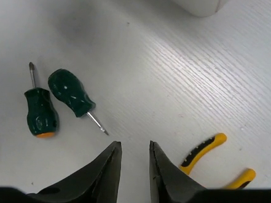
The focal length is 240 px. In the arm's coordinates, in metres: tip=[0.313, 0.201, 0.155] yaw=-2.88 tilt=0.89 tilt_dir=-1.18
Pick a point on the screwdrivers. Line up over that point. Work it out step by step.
Screwdrivers: pixel (40, 114)
Going straight down, the gripper lands at: (159, 133)
Gap right in the picture ≈ -0.139 m
Gap up in the picture ≈ 0.023 m
Picture right, in the arm's axes = (cos(yaw), sin(yaw)) = (cos(-2.88), sin(-2.88)) = (-0.966, -0.259)
Picture up, in the arm's axes = (-sin(yaw), cos(yaw)) = (0.259, -0.966)
Move = gap right × picture right + gap up × picture up = -0.139 × (-0.966, -0.259) + 0.023 × (0.259, -0.966) = (0.140, 0.014) m
Goal = tip + move = (0.313, 0.201) + (0.140, 0.014) = (0.453, 0.215) m
Distance to move = √(0.140² + 0.014²) = 0.141 m
Already lined up (within 0.02 m)? 0.141 ≥ 0.02, so no
